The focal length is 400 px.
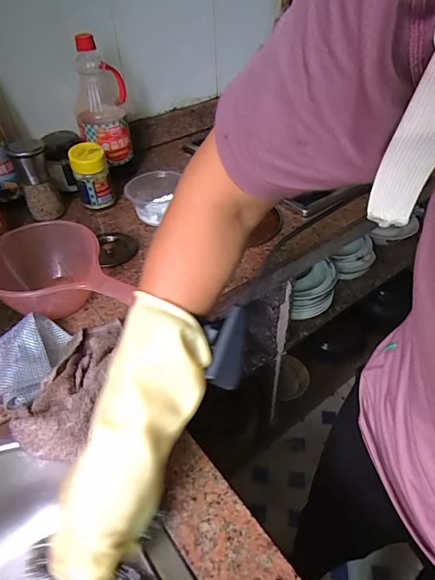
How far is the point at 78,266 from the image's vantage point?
2.098 ft

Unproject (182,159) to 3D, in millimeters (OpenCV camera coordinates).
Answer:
(-79, -296, 905)

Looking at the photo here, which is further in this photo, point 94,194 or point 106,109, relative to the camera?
point 106,109

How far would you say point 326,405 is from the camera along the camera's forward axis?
135.7 cm

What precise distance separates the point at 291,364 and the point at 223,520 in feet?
3.175

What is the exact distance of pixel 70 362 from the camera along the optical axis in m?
0.449

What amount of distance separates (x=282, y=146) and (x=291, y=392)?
1.158m

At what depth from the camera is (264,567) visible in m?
0.341

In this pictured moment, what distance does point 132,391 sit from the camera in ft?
1.021

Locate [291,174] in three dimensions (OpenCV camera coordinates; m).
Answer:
(0.046, -0.073, 0.250)

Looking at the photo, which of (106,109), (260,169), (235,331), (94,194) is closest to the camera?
(260,169)

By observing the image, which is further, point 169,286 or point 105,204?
point 105,204

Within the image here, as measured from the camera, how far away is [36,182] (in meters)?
0.699

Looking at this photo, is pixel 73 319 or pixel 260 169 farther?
pixel 73 319

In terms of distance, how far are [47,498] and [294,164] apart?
503mm

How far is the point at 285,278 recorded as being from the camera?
769 mm

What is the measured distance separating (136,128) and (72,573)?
881 millimetres

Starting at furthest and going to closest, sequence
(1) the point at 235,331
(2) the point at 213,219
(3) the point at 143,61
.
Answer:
1. (3) the point at 143,61
2. (1) the point at 235,331
3. (2) the point at 213,219

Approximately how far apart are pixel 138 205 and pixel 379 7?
0.583 meters

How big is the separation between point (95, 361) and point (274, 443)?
1001 mm

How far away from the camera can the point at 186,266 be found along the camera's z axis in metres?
0.316

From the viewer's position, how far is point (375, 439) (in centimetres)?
41.1

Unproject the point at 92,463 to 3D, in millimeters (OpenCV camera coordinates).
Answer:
(-98, 136, 313)
